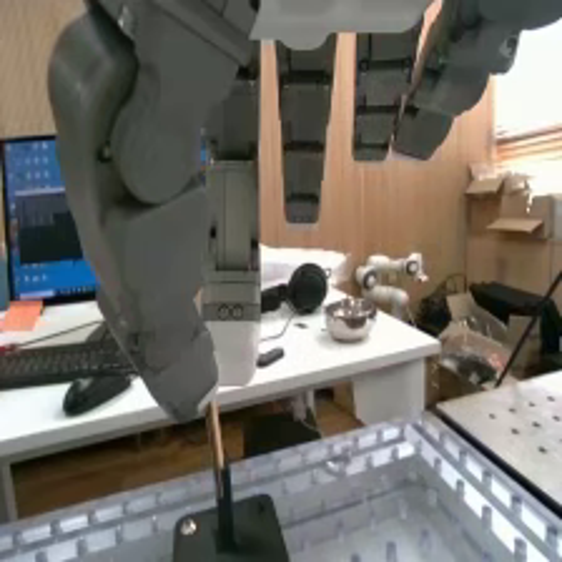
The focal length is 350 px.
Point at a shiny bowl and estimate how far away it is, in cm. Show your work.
Location: (347, 319)
Edge pixels: (327, 319), (372, 319)
Span in pixels = 372 − 327 = 45 px
Physical span ≈ 9.6 cm
Depth = focal length × physical span ÷ span in pixels = 350 × 9.6 ÷ 45 = 74.7 cm
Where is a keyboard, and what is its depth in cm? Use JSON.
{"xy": [89, 360], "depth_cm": 71.2}
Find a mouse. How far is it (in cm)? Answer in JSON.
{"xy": [84, 395], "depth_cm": 55.0}
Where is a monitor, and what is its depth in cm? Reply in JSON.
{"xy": [46, 259], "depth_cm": 85.0}
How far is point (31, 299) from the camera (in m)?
0.84
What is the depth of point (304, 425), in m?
0.99
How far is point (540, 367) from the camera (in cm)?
191.2
